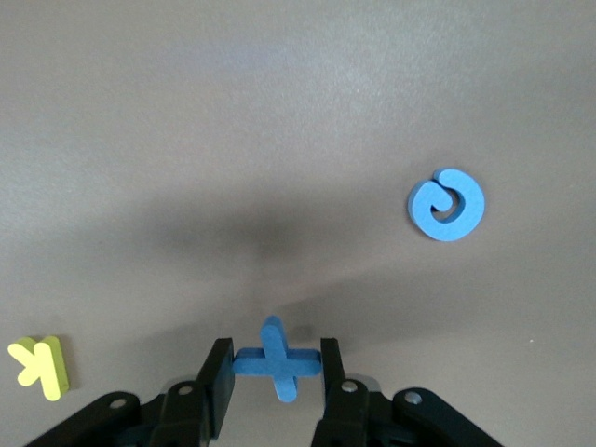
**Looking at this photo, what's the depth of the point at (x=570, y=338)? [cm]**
Approximately 17.9 centimeters.

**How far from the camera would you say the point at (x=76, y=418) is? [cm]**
10.1 centimeters.

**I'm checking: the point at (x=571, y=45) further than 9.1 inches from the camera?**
no

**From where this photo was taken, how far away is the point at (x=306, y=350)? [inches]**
Its depth is about 6.1 inches.

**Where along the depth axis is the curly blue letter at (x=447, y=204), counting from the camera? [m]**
I'd say 0.161 meters.

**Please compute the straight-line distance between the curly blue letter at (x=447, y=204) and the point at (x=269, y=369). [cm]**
Around 10.5 centimeters.

